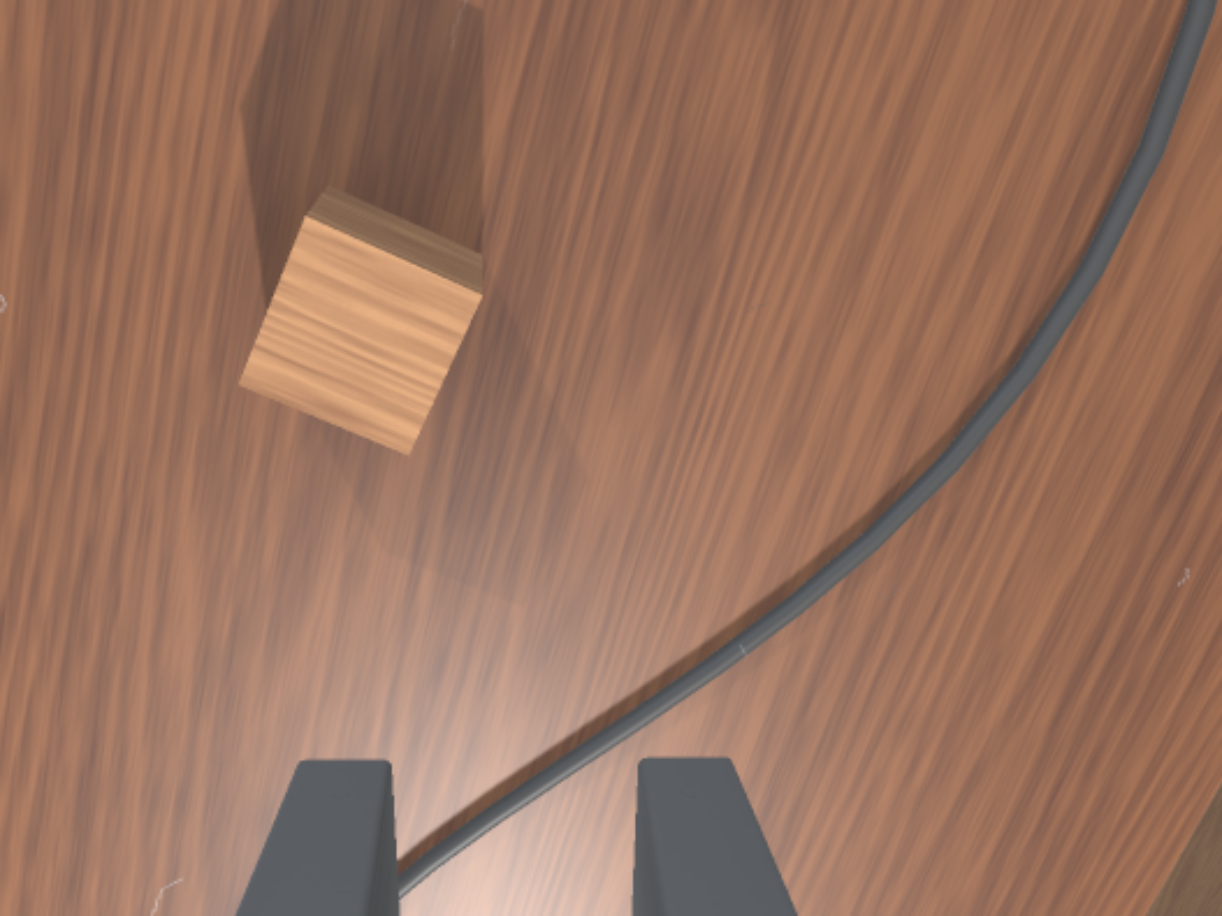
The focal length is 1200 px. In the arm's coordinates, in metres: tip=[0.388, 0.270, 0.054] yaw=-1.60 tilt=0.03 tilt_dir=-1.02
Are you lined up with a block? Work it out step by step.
Block: at (365, 321)
Where the gripper would land: (497, 387)
Gap right in the image ≈ -0.022 m
Gap up in the image ≈ 0.021 m
Image right, in the arm's axes = (cos(yaw), sin(yaw)) = (cos(-1.60), sin(-1.60)) = (-0.029, -1.000)
Image up, in the arm's axes = (-sin(yaw), cos(yaw)) = (1.000, -0.029)
Move = gap right × image right + gap up × image up = -0.022 × (-0.029, -1.000) + 0.021 × (1.000, -0.029) = (0.022, 0.021) m
Target = tip + move = (0.388, 0.270) + (0.022, 0.021) = (0.410, 0.291) m
Distance to move = √(0.022² + 0.021²) = 0.030 m
Lined up (within 0.02 m)? 0.030 ≥ 0.02, so no
